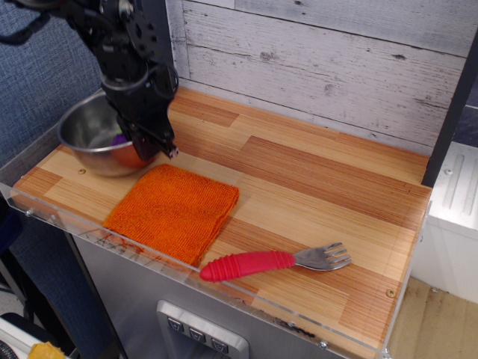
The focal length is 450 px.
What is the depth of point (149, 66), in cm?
38.5
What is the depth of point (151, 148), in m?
0.455
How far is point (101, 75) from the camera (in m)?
0.377
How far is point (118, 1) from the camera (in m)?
0.306
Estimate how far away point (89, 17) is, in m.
0.290
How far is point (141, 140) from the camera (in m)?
0.420
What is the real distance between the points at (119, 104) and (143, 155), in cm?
6.0
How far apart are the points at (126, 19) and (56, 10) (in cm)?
4.8
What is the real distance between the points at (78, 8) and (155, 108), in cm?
14.9
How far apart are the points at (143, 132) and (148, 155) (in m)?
0.034
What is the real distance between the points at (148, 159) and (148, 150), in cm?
0.9
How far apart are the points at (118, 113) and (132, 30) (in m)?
0.120
